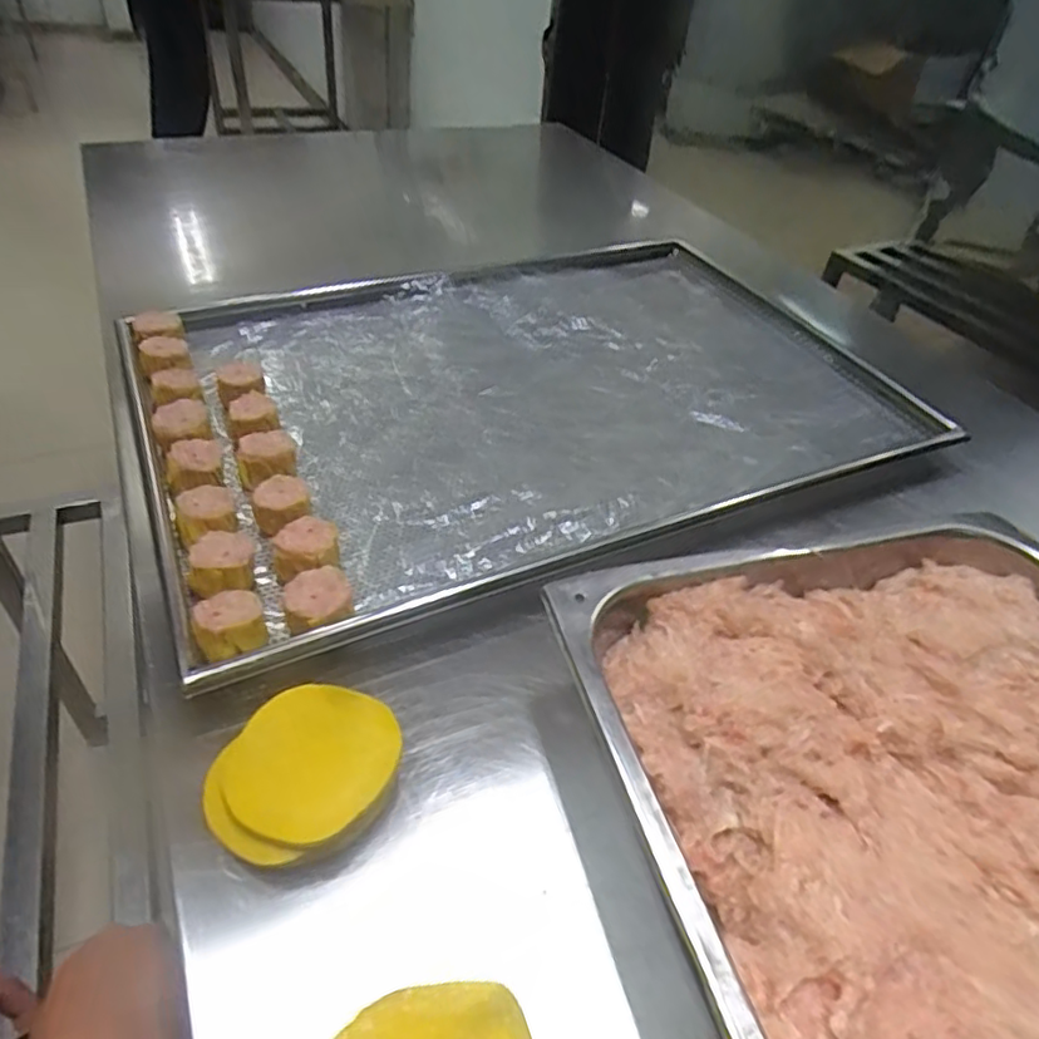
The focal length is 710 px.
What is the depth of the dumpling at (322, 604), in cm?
41.7
